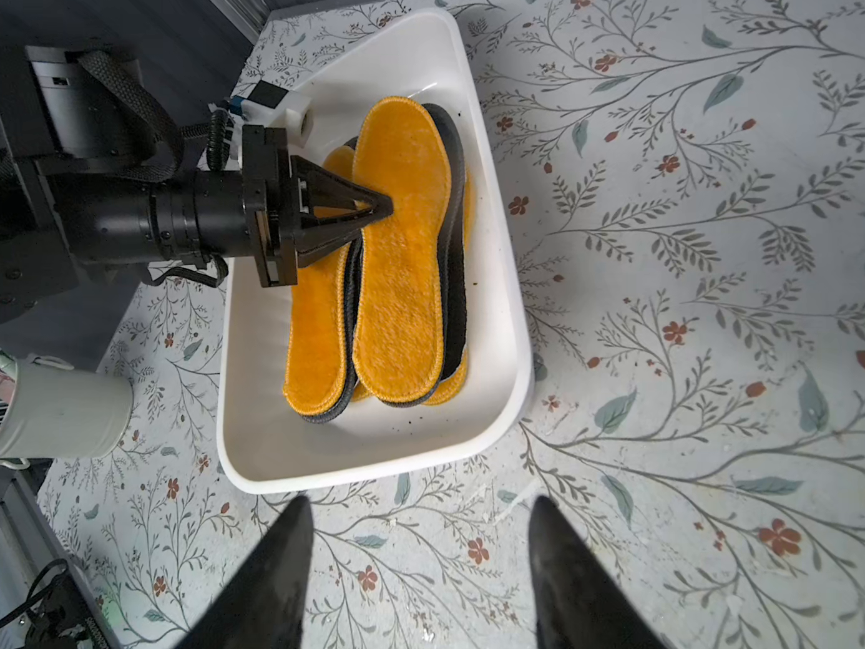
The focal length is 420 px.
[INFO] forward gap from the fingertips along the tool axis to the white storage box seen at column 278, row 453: 6.8 in
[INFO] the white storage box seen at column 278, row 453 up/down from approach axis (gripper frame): 6.6 in down
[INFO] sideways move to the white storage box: 4.5 in to the left
